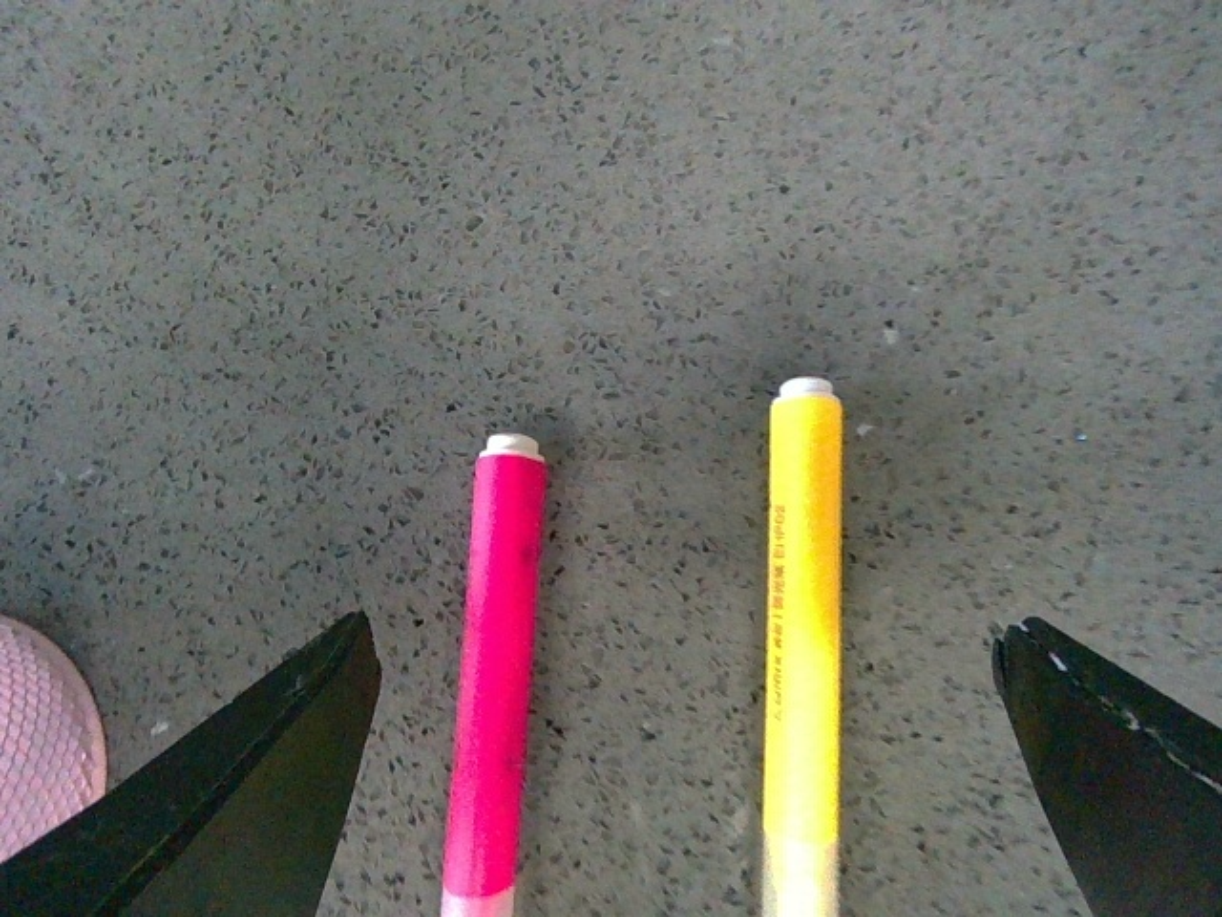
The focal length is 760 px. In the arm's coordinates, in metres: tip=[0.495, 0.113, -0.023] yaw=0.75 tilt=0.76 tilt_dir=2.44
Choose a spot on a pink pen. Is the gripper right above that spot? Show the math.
Pink pen: at (510, 472)
Spot straight below the gripper: (680, 642)
Offset right in the image ≈ -0.034 m
Offset up in the image ≈ 0.035 m
Image right, in the arm's axes = (cos(yaw), sin(yaw)) = (cos(0.75), sin(0.75)) = (0.732, 0.682)
Image up, in the arm's axes = (-sin(yaw), cos(yaw)) = (-0.682, 0.732)
Move = offset right * image right + offset up * image up = -0.034 * (0.732, 0.682) + 0.035 * (-0.682, 0.732) = (-0.049, 0.002) m
Goal = tip + move = (0.495, 0.113) + (-0.049, 0.002) = (0.446, 0.115) m
Distance to move = sqrt((-0.049)^2 + 0.002^2) = 0.049 m
Lined up (within 0.02 m)? 0.049 >= 0.02, so no
